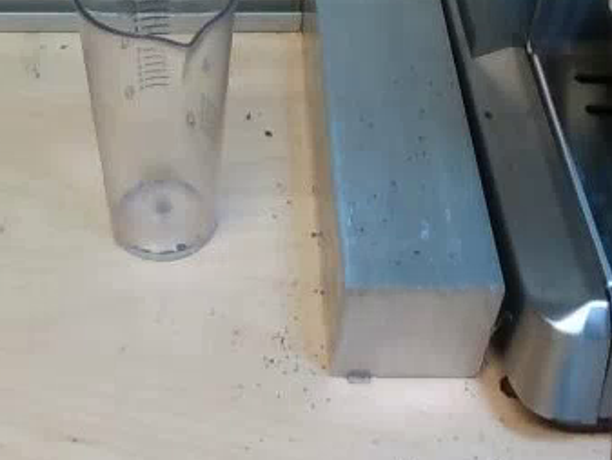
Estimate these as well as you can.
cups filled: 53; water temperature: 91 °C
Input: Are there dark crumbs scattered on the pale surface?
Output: Yes, there are.
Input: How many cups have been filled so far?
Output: So far, 53 cups have been filled.
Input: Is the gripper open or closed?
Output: Can't tell; no gripper is visible.
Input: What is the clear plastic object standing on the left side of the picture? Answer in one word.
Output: Jug
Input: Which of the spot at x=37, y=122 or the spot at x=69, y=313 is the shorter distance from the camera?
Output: the spot at x=69, y=313
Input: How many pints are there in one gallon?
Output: Eight pints.
